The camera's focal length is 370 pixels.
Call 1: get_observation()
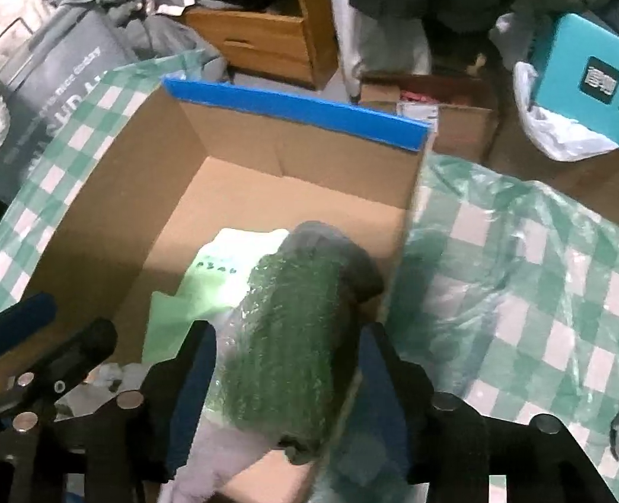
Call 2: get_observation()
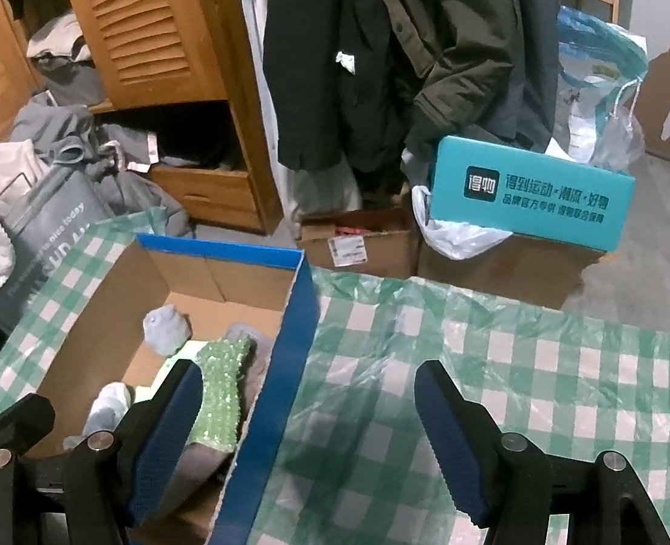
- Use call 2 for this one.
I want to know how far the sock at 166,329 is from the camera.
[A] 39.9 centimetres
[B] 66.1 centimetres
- A
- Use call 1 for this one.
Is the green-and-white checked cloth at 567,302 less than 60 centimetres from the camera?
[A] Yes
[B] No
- A
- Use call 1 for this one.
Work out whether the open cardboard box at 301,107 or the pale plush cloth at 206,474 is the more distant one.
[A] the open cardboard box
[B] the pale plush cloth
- A
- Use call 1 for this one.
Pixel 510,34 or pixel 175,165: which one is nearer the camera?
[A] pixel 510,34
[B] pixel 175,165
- B
